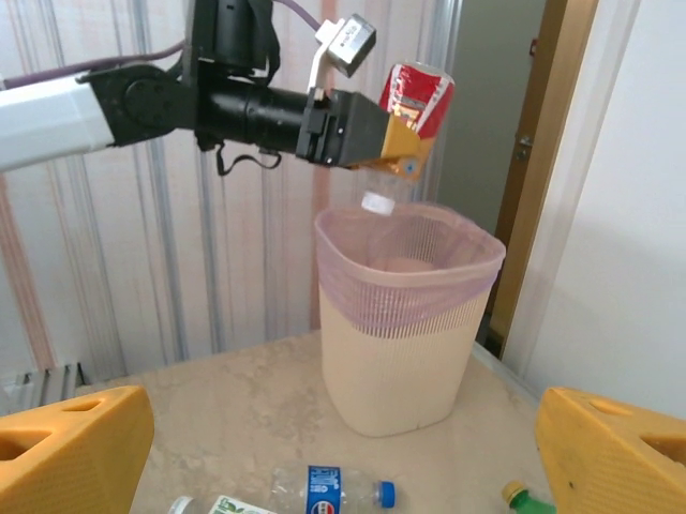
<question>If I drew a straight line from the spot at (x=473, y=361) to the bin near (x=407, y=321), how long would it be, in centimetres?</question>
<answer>Roughly 36.0 centimetres.</answer>
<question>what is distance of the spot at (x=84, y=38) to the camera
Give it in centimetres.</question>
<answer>It's 59.4 centimetres away.</answer>
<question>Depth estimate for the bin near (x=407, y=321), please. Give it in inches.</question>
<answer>Around 21.6 inches.</answer>
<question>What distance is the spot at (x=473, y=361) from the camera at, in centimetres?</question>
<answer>Around 83.6 centimetres.</answer>
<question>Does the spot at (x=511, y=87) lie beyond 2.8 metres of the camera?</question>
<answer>no</answer>
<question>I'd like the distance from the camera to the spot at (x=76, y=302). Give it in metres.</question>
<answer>Roughly 0.728 metres.</answer>
